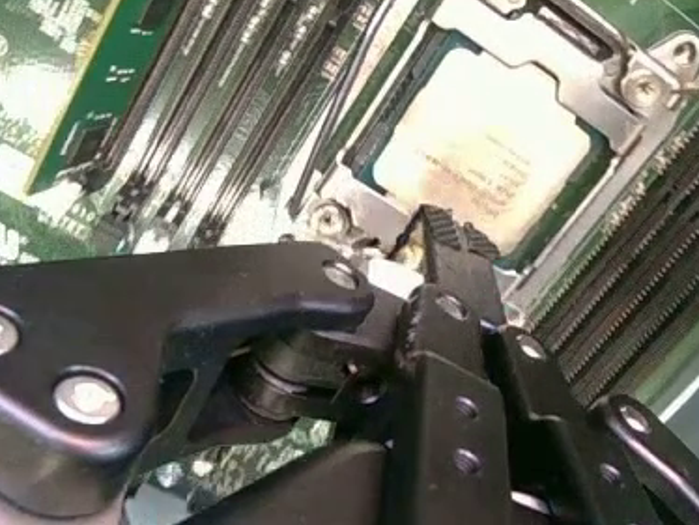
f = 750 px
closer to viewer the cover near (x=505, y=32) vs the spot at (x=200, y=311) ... The spot at (x=200, y=311)
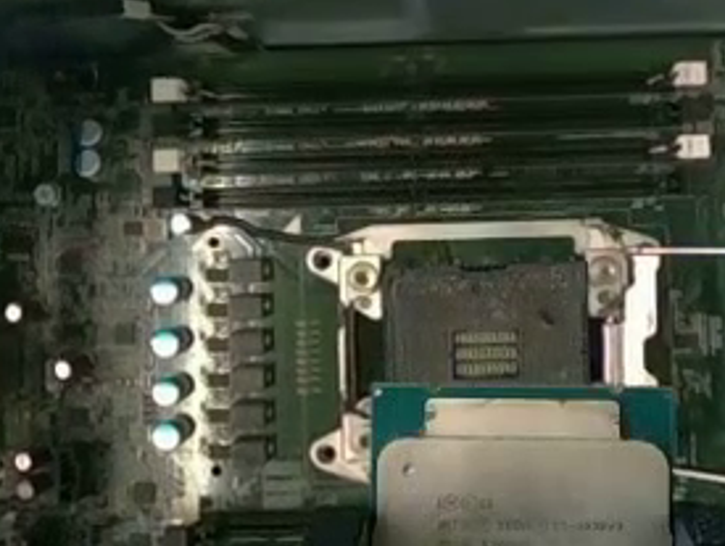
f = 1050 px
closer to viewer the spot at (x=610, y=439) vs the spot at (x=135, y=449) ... The spot at (x=610, y=439)
